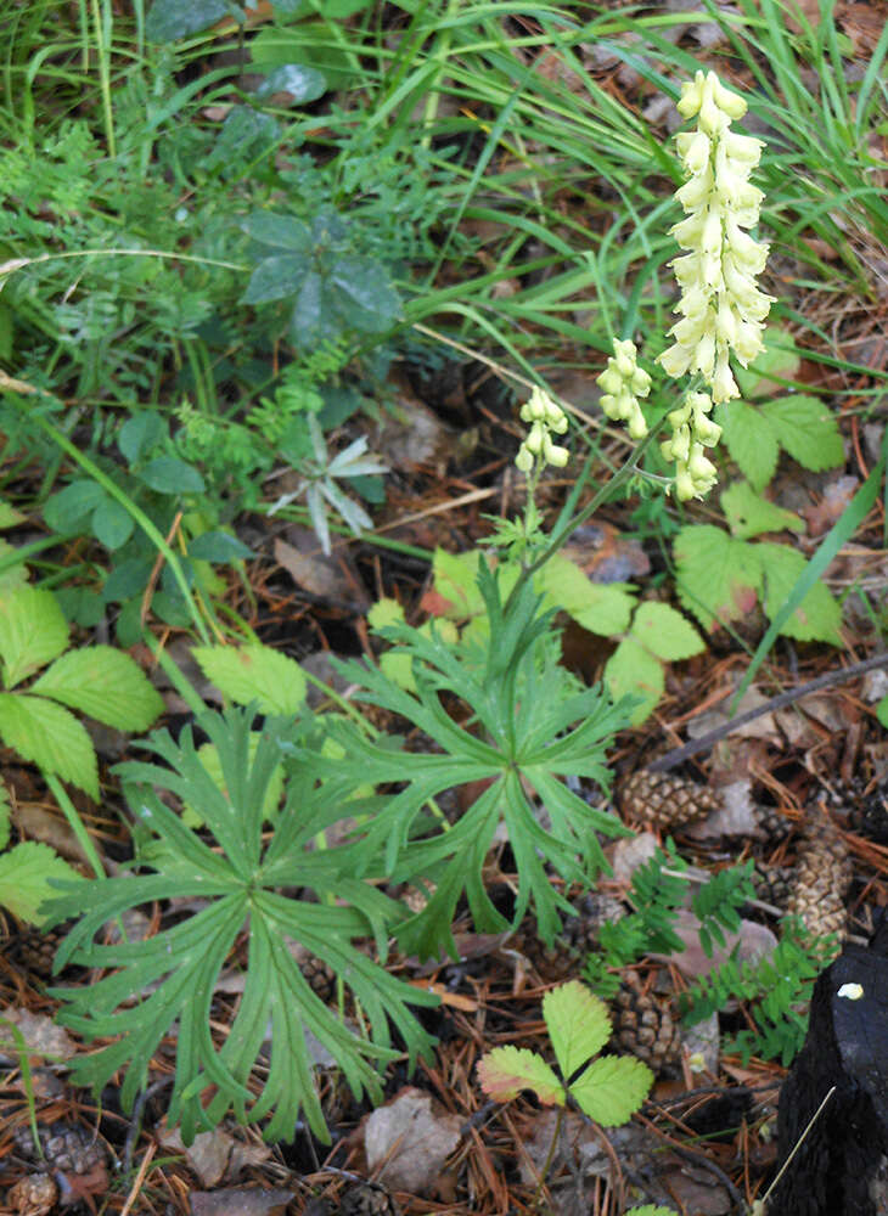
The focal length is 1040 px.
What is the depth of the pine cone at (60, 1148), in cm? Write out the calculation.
Opposite edges: (14, 1142), (106, 1153)
Real size: about 18.1 cm
Size in pixels = sqrt((106 - 14)^2 + (1153 - 1142)^2) = 93 px
Distance from the camera = focal length * real size / size in pixels = 1040 * 18.1 / 93 = 202.4 cm
